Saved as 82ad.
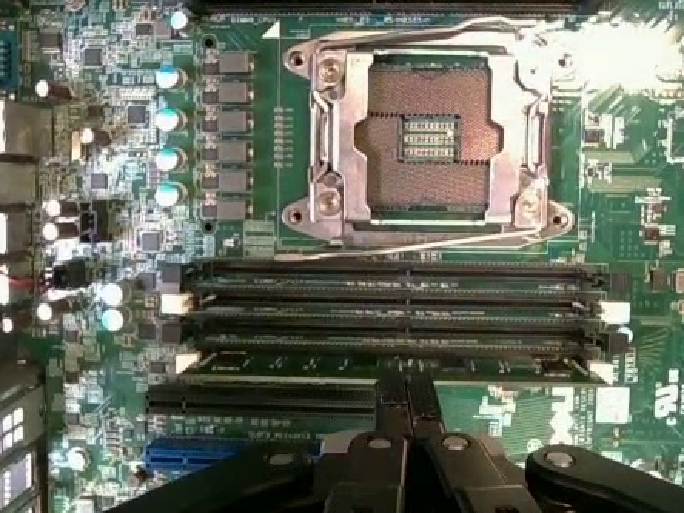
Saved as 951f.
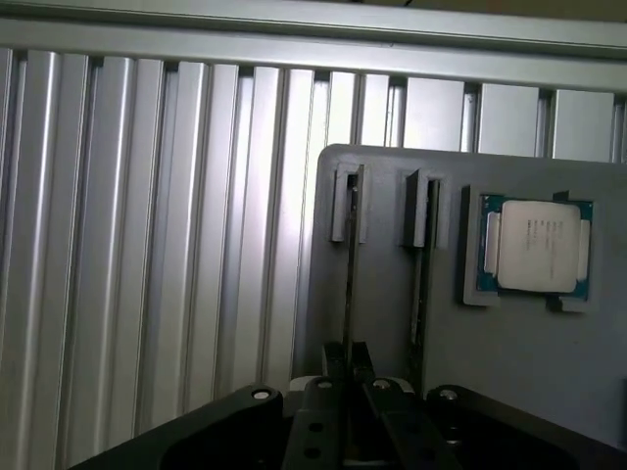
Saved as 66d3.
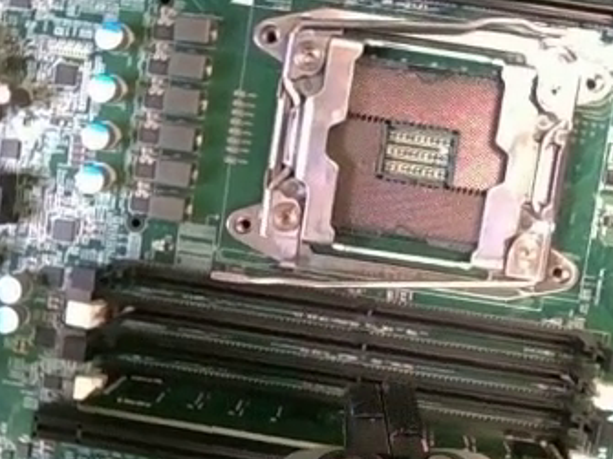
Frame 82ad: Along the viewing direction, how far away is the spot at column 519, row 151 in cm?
20.5cm from the camera.
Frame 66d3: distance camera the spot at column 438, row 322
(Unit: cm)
Around 20.9cm.
